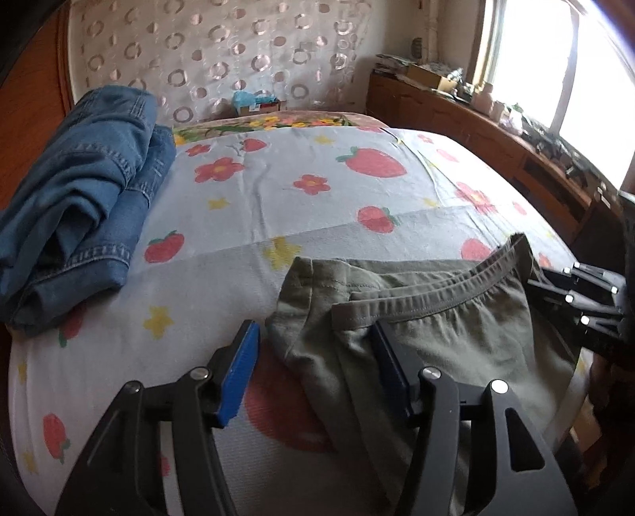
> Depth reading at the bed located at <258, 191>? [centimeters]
20.7
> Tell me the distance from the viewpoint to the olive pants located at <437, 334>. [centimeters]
11.5
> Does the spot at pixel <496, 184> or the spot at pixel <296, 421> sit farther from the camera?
spot at pixel <496, 184>
